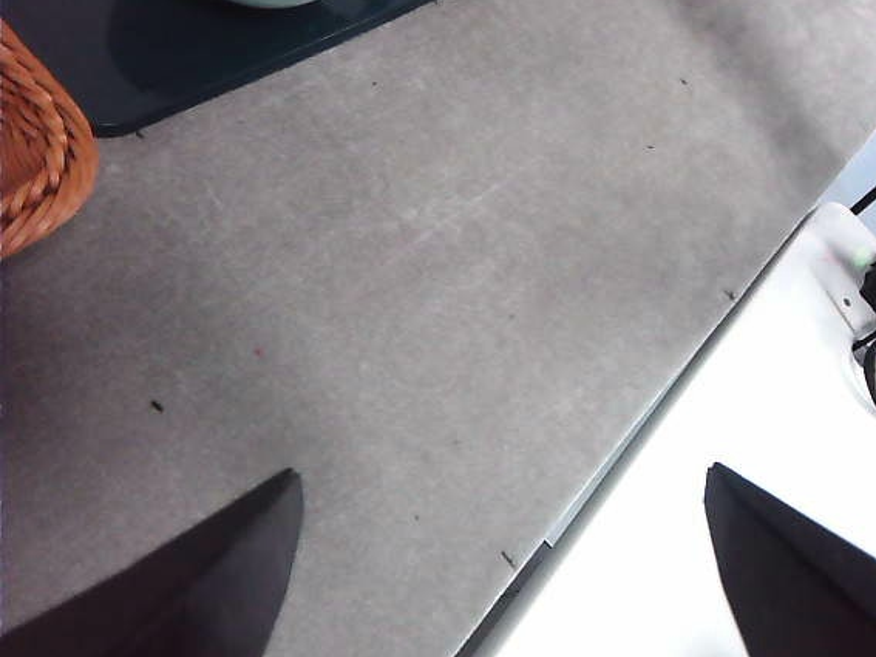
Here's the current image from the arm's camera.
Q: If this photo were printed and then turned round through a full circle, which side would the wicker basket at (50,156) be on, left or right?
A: left
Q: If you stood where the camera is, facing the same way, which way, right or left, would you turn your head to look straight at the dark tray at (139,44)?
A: left
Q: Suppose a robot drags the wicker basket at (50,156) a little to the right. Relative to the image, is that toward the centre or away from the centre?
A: toward the centre
